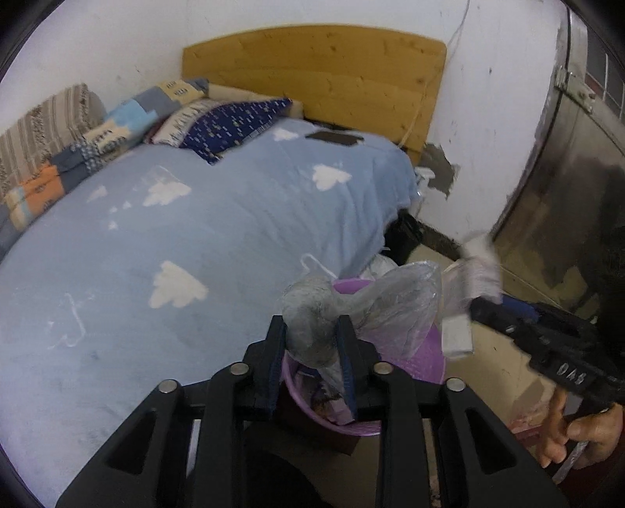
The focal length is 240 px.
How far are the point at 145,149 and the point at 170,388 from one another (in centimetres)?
96.2

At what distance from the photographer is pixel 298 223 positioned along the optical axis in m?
0.41

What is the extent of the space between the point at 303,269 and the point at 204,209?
0.761 feet

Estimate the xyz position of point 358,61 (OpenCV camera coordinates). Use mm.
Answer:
(147, -632, 559)

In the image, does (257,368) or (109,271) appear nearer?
(257,368)

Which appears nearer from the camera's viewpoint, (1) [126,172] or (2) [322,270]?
(2) [322,270]

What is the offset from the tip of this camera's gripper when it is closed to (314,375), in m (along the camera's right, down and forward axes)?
(0.004, 0.160, 0.244)

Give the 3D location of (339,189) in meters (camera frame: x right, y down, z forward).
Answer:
(0.056, -0.144, 0.471)

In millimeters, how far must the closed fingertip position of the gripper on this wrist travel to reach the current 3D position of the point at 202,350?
197

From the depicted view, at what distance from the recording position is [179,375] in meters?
0.23

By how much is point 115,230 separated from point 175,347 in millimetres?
328

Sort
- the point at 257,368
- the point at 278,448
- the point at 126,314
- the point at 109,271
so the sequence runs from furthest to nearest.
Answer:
1. the point at 278,448
2. the point at 109,271
3. the point at 126,314
4. the point at 257,368

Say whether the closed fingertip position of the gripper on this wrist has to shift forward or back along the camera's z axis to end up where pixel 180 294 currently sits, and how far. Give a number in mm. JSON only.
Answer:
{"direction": "forward", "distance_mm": 167}

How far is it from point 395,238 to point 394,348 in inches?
25.77

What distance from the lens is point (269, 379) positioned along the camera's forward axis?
0.238 feet

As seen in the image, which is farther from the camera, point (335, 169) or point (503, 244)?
point (503, 244)

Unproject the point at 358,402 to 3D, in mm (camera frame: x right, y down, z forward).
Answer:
(15, 45, 65)

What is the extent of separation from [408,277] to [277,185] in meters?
0.41

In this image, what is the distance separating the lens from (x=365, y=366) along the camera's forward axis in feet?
0.25

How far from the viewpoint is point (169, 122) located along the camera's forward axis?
0.69m

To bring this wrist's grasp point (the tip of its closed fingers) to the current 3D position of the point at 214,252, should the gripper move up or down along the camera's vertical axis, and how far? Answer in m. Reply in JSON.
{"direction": "up", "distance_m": 0.047}

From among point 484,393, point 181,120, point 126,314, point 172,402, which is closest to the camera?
point 172,402

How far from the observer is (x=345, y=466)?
0.40 m

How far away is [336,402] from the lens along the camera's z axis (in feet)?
1.21

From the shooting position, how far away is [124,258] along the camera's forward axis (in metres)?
0.33

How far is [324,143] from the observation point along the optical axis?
597 millimetres

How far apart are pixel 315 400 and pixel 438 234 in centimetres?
78.7
